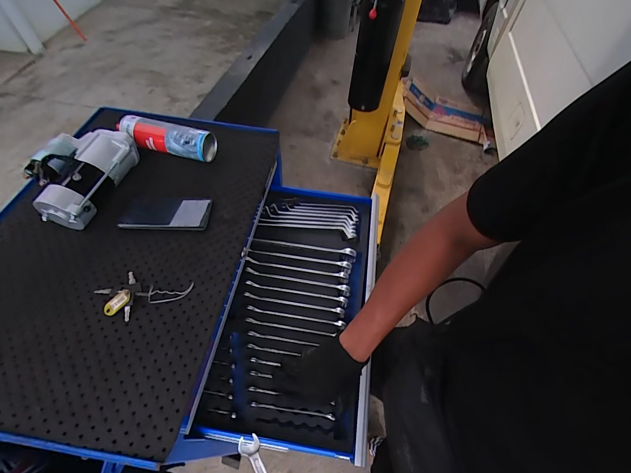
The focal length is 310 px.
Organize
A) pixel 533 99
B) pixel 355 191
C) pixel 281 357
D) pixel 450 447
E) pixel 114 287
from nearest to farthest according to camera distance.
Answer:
pixel 450 447 < pixel 114 287 < pixel 281 357 < pixel 533 99 < pixel 355 191

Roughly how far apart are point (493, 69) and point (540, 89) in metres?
1.075

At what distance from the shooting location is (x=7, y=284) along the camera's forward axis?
0.514 meters

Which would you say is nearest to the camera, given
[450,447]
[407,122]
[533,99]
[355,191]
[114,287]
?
[450,447]

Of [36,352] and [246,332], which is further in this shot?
[246,332]

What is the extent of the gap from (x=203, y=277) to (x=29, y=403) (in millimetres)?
274

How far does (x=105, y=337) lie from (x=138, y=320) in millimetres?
48

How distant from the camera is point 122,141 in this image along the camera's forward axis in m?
0.607

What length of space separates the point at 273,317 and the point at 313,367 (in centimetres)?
16.5

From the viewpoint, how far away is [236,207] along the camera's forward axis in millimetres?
626

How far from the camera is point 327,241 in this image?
0.776 meters

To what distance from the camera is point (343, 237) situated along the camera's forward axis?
0.791 m

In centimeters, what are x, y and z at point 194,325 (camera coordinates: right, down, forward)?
(-19.3, 14.2, 48.7)

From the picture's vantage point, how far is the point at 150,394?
0.427 meters

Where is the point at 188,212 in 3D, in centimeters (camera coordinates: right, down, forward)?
(-25.0, -4.6, 60.0)

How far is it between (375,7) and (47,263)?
171.7cm

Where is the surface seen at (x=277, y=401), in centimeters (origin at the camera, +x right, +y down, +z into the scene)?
(-7.1, 31.0, 57.3)

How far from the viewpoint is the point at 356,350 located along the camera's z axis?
1.646 feet

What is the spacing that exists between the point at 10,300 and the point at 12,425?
0.654 ft

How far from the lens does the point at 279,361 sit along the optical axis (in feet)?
2.017

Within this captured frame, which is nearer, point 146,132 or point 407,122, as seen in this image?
point 146,132

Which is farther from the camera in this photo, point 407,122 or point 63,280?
point 407,122

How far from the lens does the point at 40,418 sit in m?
0.404
